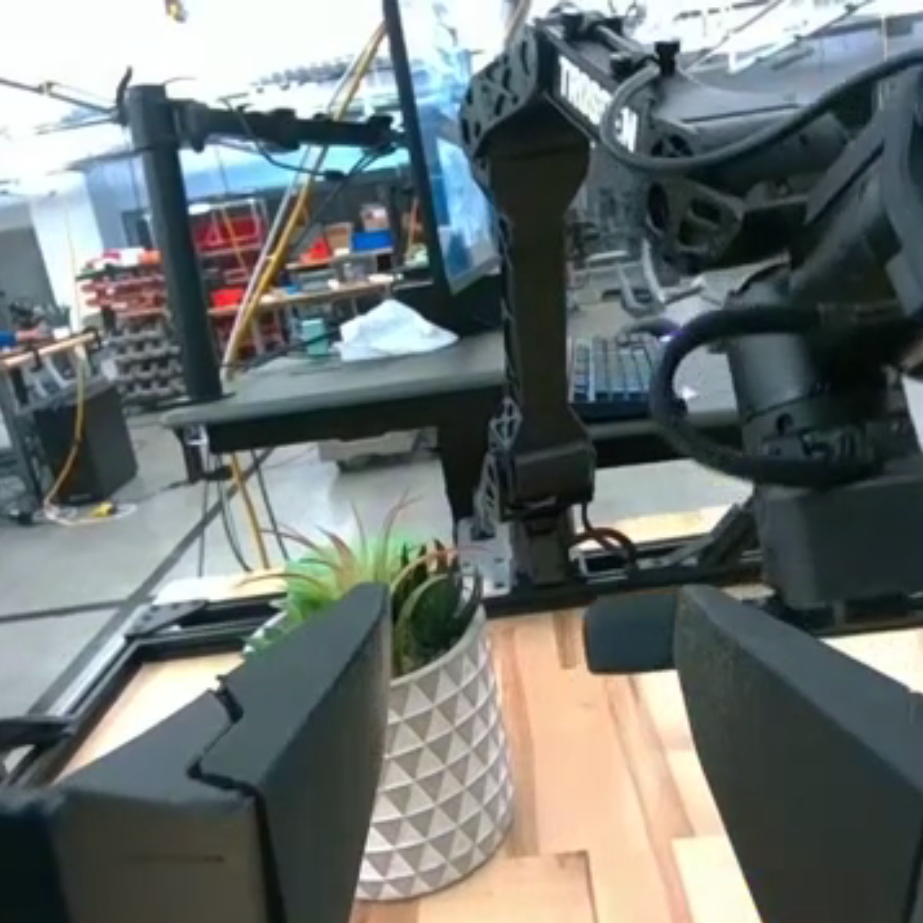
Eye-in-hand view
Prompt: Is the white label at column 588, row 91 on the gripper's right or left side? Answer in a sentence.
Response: To reach the white label at column 588, row 91, the hand has to go right.

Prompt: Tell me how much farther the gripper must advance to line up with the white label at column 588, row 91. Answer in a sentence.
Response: The gripper's remaining advance to be level with the white label at column 588, row 91 is 0.344 metres.

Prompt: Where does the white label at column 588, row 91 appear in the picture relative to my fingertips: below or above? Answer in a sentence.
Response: The white label at column 588, row 91 appears above the fingertips in the picture.

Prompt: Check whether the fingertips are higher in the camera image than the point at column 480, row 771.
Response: Yes.

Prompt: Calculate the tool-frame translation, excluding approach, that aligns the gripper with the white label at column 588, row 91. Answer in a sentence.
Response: The sideways and vertical offset from the gripper's axis to the white label at column 588, row 91 is 0.050 metres to the right and 0.091 metres up.

